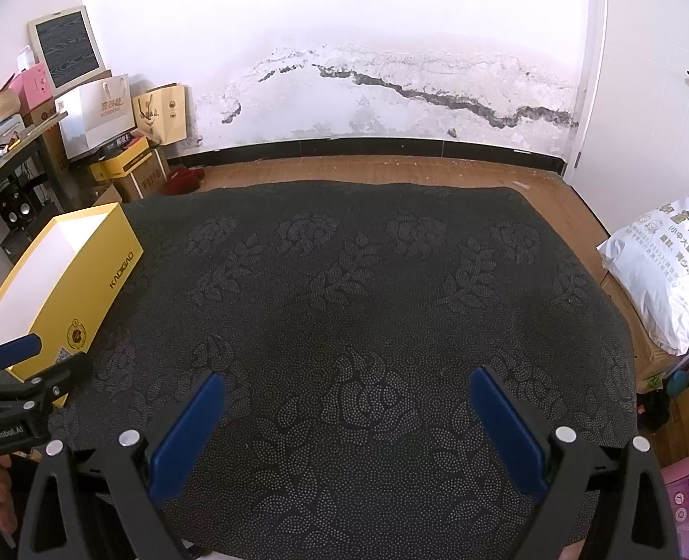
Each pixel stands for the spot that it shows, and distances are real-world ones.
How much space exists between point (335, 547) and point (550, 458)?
221mm

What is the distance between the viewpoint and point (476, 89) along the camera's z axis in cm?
127.1

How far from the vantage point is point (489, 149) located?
1.496 m

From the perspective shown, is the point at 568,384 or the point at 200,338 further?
the point at 200,338

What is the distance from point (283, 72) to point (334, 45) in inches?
11.63

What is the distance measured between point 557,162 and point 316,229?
1.802 metres

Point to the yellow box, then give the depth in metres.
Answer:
[92,283], 0.331 metres

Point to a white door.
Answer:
[663,83]

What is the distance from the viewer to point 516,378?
27.5 centimetres

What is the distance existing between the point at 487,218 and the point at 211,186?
57.91 inches

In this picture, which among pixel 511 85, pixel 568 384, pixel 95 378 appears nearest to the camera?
pixel 568 384

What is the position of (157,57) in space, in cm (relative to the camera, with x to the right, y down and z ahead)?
(-105.2, -124.7, 113.5)

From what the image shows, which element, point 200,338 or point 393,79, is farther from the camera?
point 393,79

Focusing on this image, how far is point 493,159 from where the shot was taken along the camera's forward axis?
60.44 inches

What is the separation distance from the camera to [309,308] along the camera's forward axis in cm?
35.7

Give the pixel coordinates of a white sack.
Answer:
(669,279)

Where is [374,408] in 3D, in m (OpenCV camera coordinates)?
(0.028, 0.120, 0.271)

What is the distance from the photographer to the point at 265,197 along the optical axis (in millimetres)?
531

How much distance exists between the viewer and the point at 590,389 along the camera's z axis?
24.9 cm

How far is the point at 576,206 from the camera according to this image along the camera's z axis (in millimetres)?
1266
